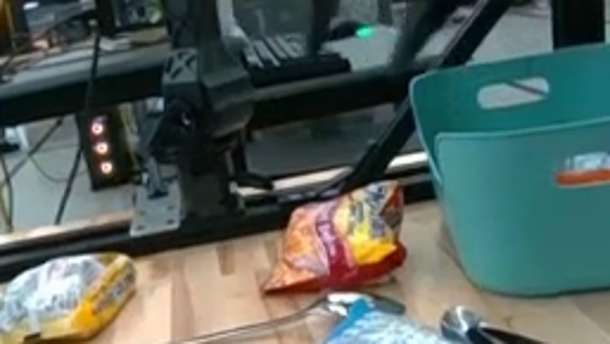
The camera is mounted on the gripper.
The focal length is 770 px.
Okay, how far behind the point at x=554, y=10 does the point at x=345, y=51 sit (m)? No need to be exact. Just the number.

0.58

Okay, how far behind the point at x=397, y=202 does the point at x=174, y=153 sit (m)? No need to be exact. Just the number.

0.12

Okay, how far behind the point at x=326, y=257 does the point at x=475, y=115 sit (m)? No need to be exact. Just the number.

0.14

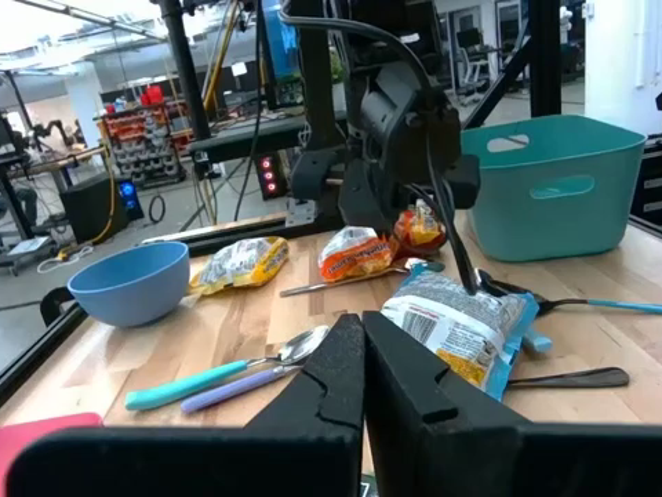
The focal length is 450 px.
Okay, how far behind the point at x=327, y=152 does the point at x=621, y=55 sit (m)? No need to be exact. Just the number.

2.43

Okay, how far behind the point at x=208, y=413 does the point at x=159, y=279 sit (m)? No need to be exact. Just the number.

0.14

Okay, how far behind the point at x=517, y=276 does the point at x=162, y=185 sit (m)? No need to be exact. Just the number.

4.25

